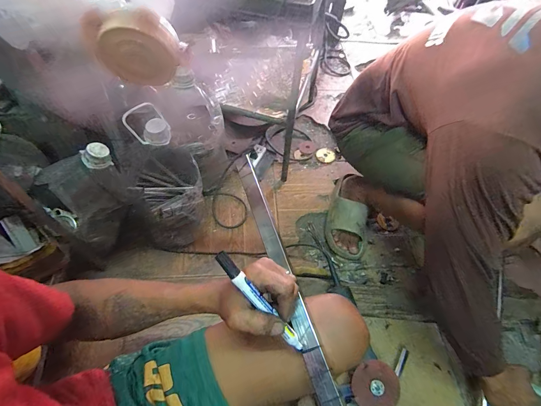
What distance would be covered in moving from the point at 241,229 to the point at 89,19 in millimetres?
662

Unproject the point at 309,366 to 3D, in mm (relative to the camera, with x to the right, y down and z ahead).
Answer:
(48, 200, 365)

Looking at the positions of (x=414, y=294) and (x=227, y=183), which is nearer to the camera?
(x=414, y=294)

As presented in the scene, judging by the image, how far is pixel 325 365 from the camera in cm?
35.8

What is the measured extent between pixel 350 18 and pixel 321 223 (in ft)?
5.21

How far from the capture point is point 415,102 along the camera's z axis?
0.59 metres

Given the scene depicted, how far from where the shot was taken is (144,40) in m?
0.32

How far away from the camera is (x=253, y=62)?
0.93 meters

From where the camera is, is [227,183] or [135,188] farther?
[227,183]

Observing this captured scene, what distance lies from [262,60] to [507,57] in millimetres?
670

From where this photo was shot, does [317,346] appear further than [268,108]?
No

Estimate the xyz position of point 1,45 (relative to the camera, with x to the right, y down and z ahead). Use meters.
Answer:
(-0.462, -0.270, 0.511)

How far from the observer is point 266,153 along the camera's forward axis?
1.04m

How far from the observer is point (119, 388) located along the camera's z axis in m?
0.40

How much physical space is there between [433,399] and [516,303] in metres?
0.37

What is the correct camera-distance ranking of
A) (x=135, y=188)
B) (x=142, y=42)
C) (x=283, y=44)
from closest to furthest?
(x=142, y=42) → (x=135, y=188) → (x=283, y=44)

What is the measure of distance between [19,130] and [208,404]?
623mm

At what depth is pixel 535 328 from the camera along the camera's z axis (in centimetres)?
78.4

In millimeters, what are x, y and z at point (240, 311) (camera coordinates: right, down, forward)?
(-34, 121, 332)

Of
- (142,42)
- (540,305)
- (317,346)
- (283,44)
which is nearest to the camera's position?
(142,42)

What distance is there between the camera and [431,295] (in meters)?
0.80

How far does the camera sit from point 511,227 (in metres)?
0.47

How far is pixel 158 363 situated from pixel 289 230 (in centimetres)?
56.0
